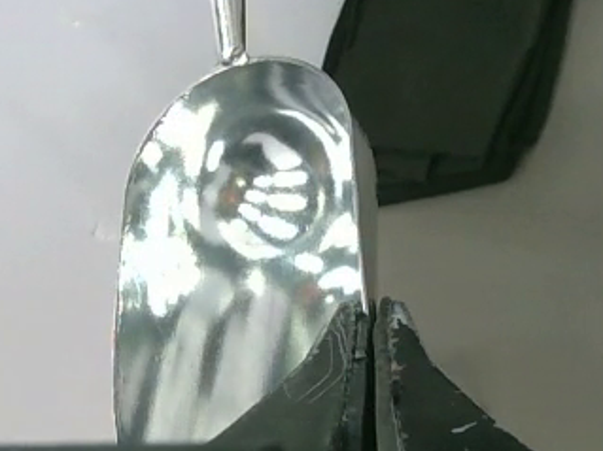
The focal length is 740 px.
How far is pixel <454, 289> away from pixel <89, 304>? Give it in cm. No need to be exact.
Roughly 27cm in a straight line.
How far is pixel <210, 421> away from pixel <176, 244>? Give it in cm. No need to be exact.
Roughly 4cm in a straight line.
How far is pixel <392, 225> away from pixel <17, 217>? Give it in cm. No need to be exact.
Roughly 28cm in a straight line.
